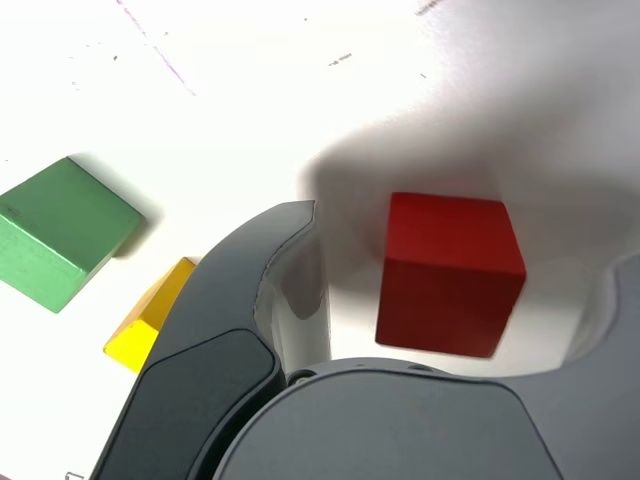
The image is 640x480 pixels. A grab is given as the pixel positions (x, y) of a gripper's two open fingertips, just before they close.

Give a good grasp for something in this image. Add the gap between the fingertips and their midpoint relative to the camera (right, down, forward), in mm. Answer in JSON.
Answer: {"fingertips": [[330, 255], [565, 251]], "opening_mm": 83, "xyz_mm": [46, 5, 144]}

